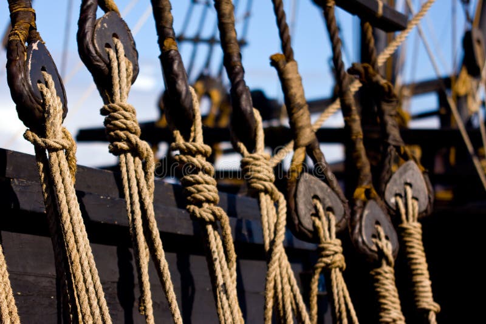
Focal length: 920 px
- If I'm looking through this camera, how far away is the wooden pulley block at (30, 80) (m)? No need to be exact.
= 2.0
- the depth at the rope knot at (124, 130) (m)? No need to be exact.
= 2.1
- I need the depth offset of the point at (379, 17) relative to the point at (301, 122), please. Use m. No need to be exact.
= 0.4
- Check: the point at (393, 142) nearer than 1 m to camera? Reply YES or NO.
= NO
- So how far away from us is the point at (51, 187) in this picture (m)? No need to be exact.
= 2.0
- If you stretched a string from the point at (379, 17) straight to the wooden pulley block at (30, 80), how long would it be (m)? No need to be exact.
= 1.3
